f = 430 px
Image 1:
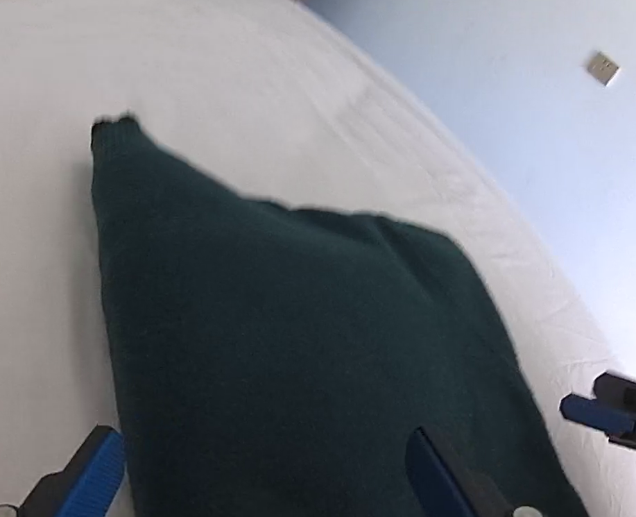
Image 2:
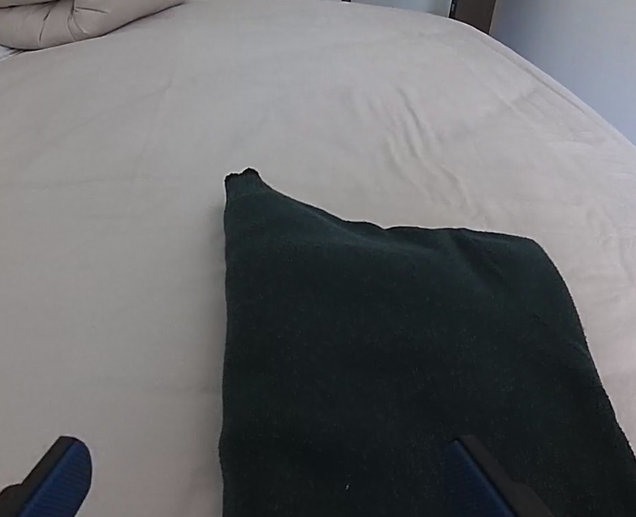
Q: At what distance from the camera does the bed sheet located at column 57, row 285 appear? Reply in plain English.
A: Roughly 23cm from the viewpoint.
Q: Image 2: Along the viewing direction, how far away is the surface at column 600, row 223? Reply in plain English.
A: The camera is 38cm from the surface at column 600, row 223.
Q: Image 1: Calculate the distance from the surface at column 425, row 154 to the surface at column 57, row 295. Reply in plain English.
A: Around 39cm.
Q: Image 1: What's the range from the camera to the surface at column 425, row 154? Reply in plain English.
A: Roughly 44cm.
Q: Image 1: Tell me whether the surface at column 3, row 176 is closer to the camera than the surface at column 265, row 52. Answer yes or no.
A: Yes.
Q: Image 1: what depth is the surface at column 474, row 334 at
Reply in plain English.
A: Maybe 24cm.
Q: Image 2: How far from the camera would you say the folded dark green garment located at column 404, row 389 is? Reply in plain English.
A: Maybe 20cm.
